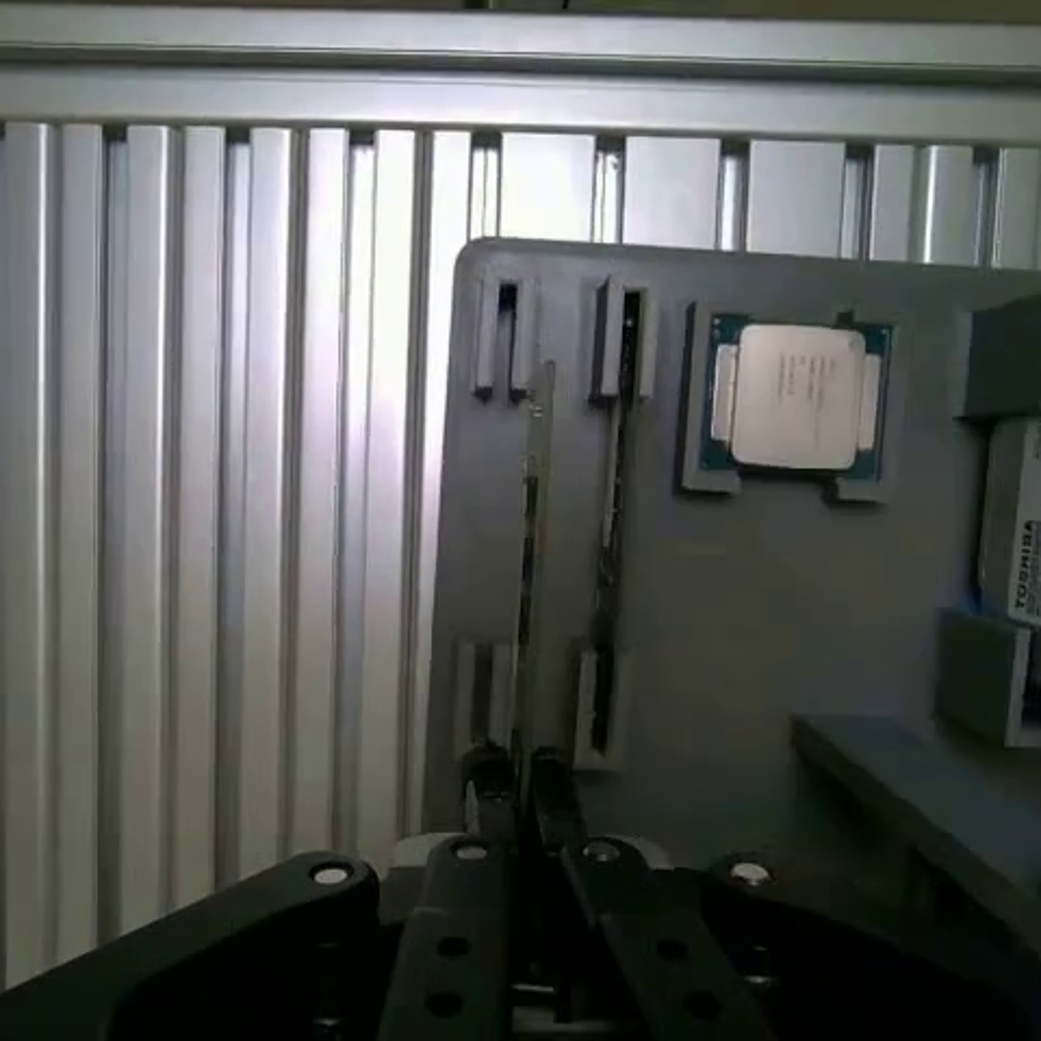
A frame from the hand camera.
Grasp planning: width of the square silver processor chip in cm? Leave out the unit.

4.8

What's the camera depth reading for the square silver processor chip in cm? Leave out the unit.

24.9

